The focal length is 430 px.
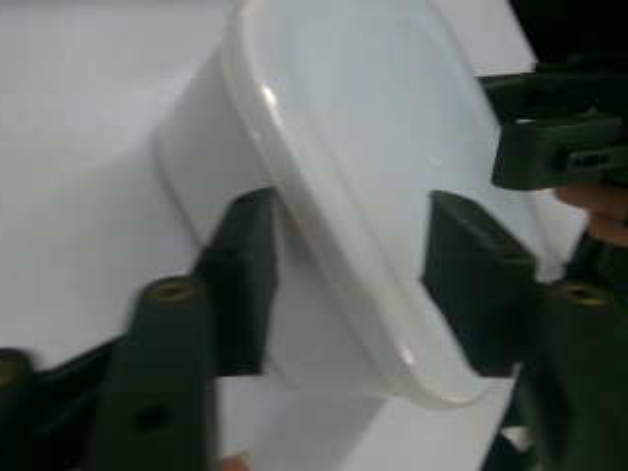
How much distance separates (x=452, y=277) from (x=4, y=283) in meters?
0.107

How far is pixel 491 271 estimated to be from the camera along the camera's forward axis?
0.244 feet

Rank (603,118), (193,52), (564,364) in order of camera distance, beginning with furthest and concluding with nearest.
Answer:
(193,52)
(603,118)
(564,364)

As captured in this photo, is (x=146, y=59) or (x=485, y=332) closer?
(x=485, y=332)

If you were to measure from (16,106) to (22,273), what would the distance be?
4.7 centimetres

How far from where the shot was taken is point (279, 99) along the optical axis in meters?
0.096

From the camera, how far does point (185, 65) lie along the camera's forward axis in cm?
15.8

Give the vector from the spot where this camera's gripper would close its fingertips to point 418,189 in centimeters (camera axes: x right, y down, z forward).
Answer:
(2.3, -0.9, 1.3)

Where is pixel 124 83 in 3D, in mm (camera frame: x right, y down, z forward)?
(-62, -50, 141)

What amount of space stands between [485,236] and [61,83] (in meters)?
0.126

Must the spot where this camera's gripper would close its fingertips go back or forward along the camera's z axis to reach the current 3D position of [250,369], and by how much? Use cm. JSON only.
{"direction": "back", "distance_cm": 2.4}

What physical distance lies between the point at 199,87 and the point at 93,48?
0.048 metres

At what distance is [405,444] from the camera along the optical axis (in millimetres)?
182

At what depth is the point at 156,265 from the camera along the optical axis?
0.434 feet

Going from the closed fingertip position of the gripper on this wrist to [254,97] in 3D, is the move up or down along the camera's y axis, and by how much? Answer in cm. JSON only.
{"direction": "up", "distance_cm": 2.6}

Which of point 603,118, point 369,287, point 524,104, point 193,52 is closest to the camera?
point 369,287

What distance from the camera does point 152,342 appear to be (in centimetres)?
6.2

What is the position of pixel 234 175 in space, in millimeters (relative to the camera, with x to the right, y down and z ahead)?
(-21, -16, 116)

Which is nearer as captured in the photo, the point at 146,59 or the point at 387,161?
the point at 387,161

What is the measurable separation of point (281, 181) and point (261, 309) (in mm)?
29

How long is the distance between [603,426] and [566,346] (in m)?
0.013

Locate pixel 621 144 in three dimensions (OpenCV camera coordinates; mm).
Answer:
(101, -30, 136)

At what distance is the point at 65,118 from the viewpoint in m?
0.126

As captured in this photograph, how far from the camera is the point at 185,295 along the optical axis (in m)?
0.072

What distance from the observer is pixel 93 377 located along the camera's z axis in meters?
0.066

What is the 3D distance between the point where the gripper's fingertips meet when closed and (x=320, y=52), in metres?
0.044

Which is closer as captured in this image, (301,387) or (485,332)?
(485,332)
